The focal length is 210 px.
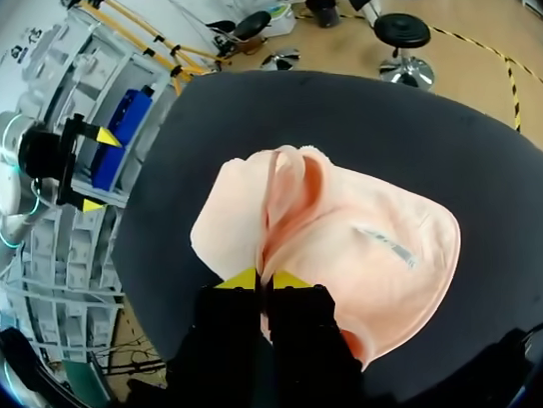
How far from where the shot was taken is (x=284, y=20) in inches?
52.06

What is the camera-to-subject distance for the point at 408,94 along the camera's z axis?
0.219 meters

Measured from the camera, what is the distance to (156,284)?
1.310ft

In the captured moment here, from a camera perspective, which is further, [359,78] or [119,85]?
[119,85]

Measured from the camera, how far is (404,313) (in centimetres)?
16.8

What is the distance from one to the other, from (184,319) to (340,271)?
0.311 m

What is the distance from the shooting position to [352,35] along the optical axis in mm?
1138

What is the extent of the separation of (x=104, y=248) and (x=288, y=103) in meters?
2.342

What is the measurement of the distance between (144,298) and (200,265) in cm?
24.9

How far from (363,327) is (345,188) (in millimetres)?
156

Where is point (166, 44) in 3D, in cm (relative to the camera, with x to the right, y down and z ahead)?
(-94.4, -142.2, 130.9)

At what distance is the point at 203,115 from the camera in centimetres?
45.0

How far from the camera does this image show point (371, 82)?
25.2 centimetres

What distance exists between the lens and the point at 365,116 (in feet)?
0.817

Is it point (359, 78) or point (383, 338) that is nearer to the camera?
point (383, 338)

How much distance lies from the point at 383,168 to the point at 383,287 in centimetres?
13.6

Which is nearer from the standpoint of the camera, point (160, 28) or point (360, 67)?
point (360, 67)

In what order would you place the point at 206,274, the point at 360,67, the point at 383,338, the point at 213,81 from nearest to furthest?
the point at 383,338
the point at 206,274
the point at 213,81
the point at 360,67

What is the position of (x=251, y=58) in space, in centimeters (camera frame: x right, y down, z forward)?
(-18.7, -137.4, 164.8)

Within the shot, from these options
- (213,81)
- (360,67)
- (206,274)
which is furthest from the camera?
(360,67)

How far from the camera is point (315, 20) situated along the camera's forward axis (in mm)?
1360

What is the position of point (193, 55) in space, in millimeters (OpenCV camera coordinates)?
(-791, -1496, 1637)

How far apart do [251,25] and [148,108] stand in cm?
106.5
